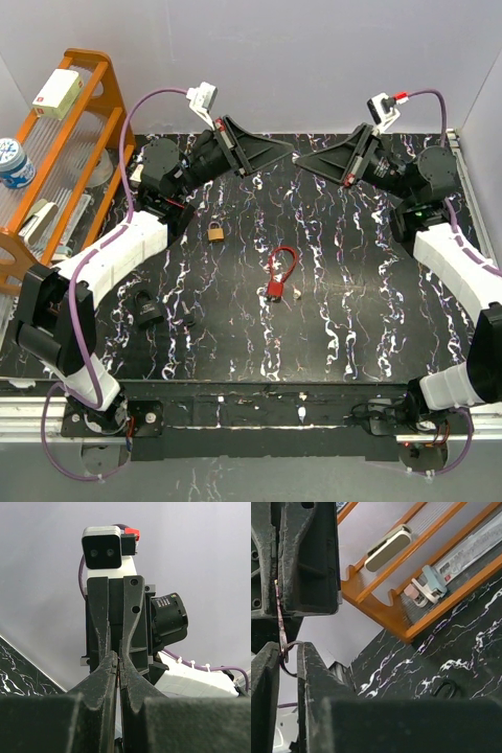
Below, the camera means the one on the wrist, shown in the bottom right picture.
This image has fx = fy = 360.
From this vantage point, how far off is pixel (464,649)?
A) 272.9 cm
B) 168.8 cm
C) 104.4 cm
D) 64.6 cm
D)

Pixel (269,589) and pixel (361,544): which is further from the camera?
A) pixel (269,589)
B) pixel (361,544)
B)

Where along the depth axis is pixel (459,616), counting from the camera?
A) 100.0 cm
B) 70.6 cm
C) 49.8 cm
B)

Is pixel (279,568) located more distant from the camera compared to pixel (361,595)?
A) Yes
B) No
B)

